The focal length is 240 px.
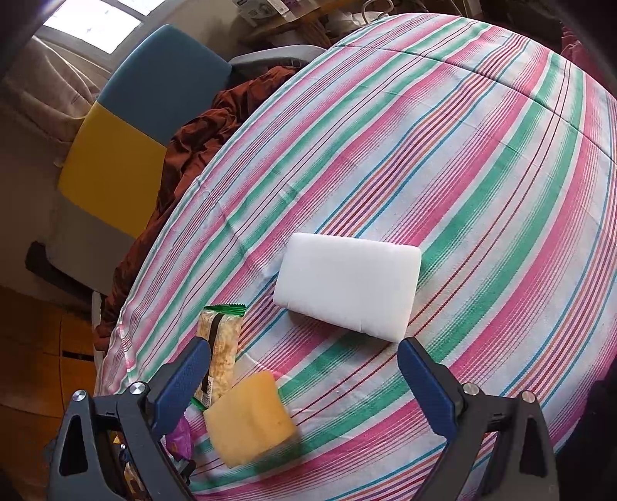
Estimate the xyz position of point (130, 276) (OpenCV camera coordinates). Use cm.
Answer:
(-35.1, 1.5, 38.8)

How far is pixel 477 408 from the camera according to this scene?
5.1 cm

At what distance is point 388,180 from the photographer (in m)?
0.169

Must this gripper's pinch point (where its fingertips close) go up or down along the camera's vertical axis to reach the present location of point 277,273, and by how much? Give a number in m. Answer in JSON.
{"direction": "up", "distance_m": 0.033}

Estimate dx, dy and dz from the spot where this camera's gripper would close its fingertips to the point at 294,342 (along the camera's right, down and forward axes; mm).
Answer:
(-8, 19, 46)

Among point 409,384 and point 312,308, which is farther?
point 312,308

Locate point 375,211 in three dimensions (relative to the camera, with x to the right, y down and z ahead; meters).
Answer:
(0.055, -0.043, 0.169)

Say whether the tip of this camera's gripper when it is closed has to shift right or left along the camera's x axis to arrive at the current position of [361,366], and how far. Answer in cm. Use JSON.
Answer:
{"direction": "right", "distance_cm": 3.7}

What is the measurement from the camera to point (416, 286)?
0.417ft

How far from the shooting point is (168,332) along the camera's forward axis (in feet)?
0.895

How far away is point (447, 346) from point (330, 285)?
8.4 cm

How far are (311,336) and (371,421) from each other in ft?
0.249

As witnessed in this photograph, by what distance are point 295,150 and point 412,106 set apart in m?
0.132

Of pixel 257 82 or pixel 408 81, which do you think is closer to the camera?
pixel 408 81

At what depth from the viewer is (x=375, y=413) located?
0.416 feet

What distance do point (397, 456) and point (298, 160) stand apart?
0.885ft

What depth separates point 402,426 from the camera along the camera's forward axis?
11.4cm

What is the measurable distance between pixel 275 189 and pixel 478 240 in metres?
0.191

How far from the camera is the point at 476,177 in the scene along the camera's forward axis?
0.129 metres

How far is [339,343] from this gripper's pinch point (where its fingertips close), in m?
0.038

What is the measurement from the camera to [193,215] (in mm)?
309

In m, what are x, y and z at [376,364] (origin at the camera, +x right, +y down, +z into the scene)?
(0.047, 0.061, 0.138)

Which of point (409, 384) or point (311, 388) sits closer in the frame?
point (409, 384)

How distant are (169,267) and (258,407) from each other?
0.835ft

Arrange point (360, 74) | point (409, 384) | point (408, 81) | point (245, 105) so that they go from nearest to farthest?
1. point (409, 384)
2. point (408, 81)
3. point (360, 74)
4. point (245, 105)

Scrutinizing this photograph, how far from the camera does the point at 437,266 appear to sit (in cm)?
13.3

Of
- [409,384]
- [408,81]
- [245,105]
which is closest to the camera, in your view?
[409,384]
